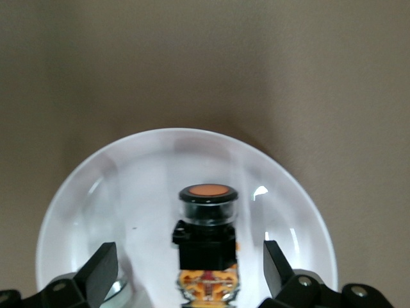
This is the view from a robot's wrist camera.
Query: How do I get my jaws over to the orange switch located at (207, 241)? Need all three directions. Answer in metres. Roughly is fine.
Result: Right 0.01 meters, up 0.02 meters and back 0.03 meters.
